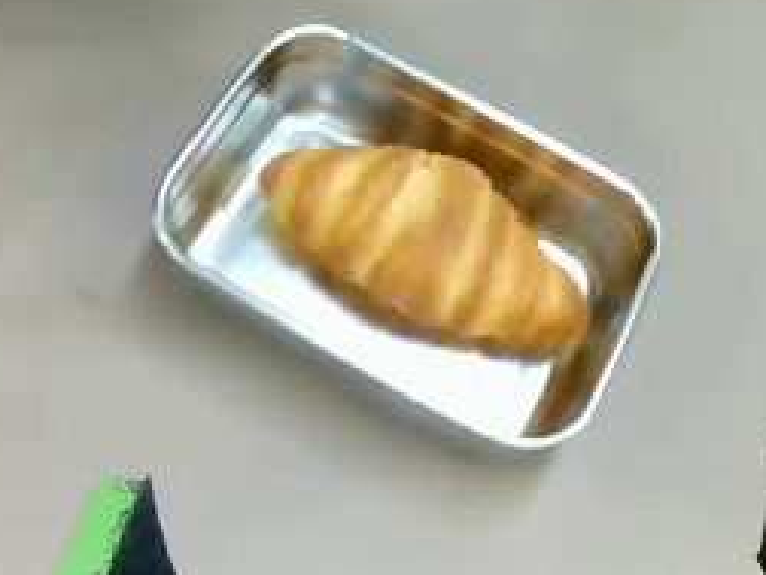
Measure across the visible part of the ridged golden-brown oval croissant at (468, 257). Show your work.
Physical size ~ 14.4 cm
Opposite edges: (262, 175), (584, 304)
Size in the image = sqrt((584 - 262)**2 + (304 - 175)**2) = 347 px
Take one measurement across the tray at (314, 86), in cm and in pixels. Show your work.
Physical size ~ 19.3 cm
Opposite edges: (203, 125), (618, 349)
Size in the image = sqrt((618 - 203)**2 + (349 - 125)**2) = 472 px
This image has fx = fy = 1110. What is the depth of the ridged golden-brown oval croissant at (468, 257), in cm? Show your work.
Depth = focal length * physical size / size in the image = 1110 * 14.4 / 347 = 46.1 cm
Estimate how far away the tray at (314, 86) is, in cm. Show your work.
Depth = focal length * physical size / size in the image = 1110 * 19.3 / 472 = 45.4 cm
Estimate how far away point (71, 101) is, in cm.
48.3
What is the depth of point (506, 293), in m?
0.444
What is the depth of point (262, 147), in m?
0.492
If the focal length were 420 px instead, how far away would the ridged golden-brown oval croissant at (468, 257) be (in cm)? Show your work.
Depth = focal length * physical size / size in the image = 420 * 14.4 / 347 = 17.4 cm
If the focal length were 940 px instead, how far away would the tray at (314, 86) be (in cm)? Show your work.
Depth = focal length * physical size / size in the image = 940 * 19.3 / 472 = 38.4 cm
